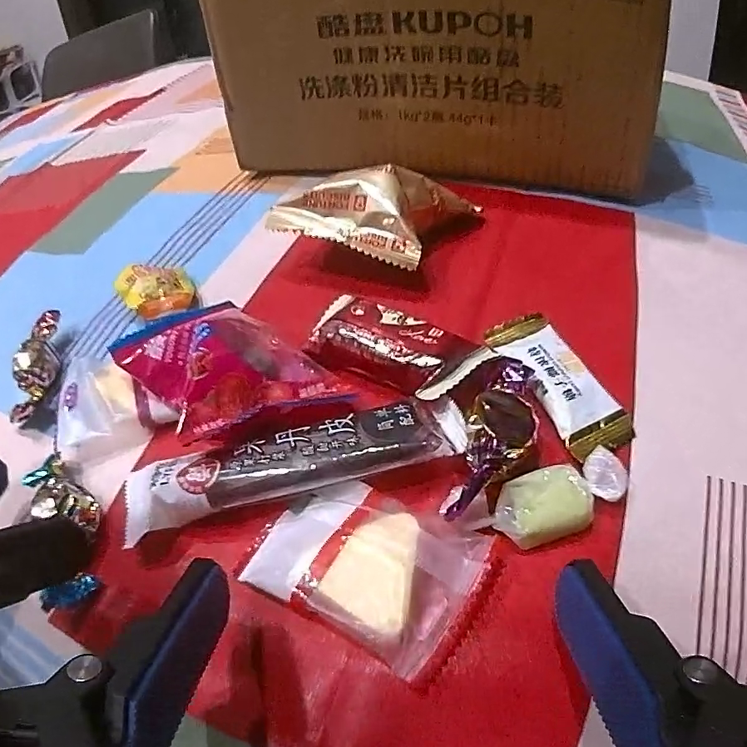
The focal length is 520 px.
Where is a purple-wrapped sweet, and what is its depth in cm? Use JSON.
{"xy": [497, 431], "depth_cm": 13.6}
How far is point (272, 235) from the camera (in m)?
0.24
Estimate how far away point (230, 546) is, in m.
0.14
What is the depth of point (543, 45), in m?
0.18
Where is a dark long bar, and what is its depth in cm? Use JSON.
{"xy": [294, 464], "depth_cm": 14.0}
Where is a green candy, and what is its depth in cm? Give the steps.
Pixel: (546, 509)
Opposite edges: (528, 473), (553, 541)
Size in the image = sqrt((553 - 528)^2 + (541 - 473)^2) = 72 px
Actual size ≈ 2.0 cm
Depth = focal length * actual size / size in the image = 520 * 2.0 / 72 = 14.4 cm
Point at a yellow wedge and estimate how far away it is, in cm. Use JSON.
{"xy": [375, 581], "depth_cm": 12.4}
